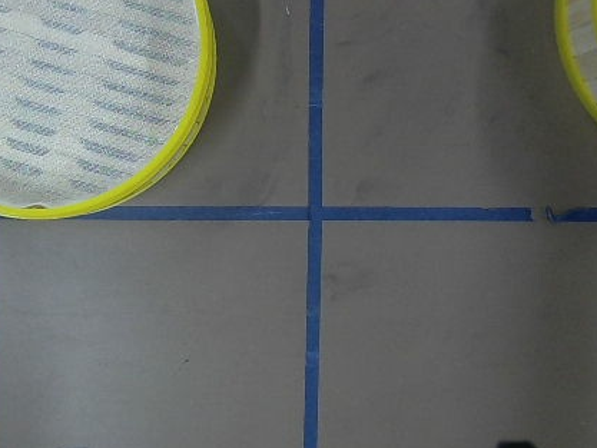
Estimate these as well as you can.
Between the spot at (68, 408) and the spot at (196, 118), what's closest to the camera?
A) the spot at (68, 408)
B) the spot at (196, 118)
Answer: B
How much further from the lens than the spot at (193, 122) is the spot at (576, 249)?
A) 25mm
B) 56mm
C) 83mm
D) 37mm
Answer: C
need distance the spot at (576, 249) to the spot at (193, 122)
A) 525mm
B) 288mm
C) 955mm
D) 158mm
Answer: B
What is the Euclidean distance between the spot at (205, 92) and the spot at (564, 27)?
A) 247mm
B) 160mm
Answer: A
